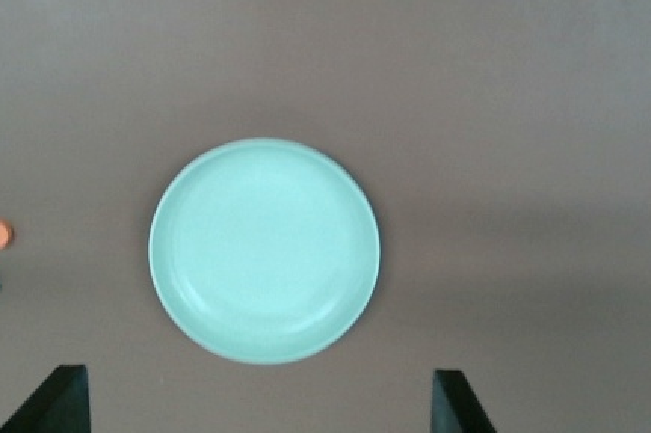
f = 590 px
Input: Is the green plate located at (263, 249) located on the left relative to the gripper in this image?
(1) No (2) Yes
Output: 2
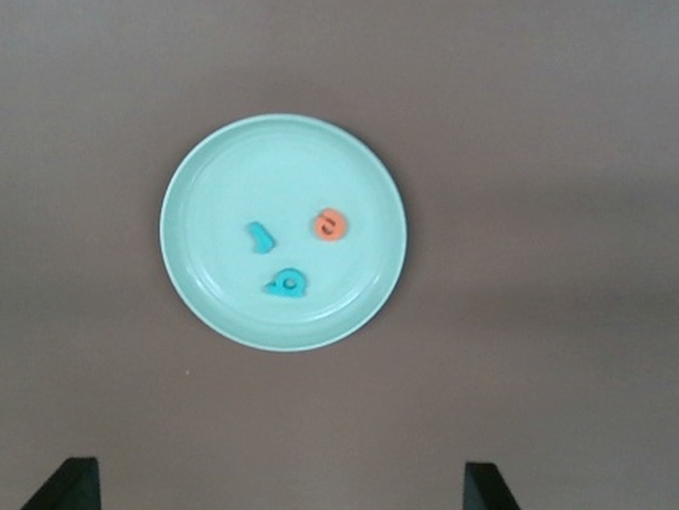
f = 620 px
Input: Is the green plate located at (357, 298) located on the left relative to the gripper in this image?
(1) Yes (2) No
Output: 2
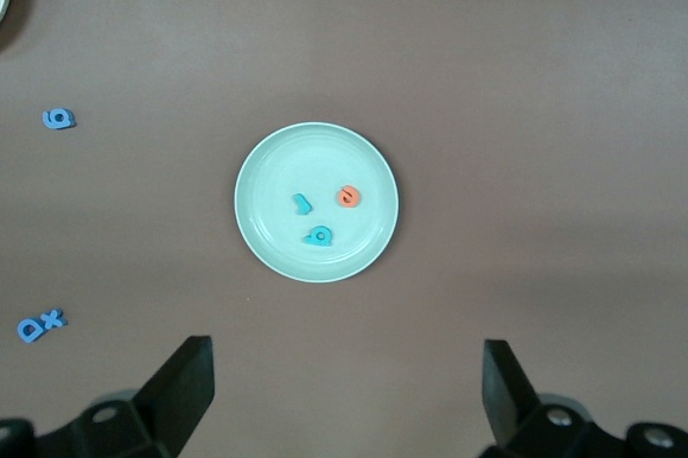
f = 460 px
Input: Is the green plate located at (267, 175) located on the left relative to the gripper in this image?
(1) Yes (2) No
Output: 1
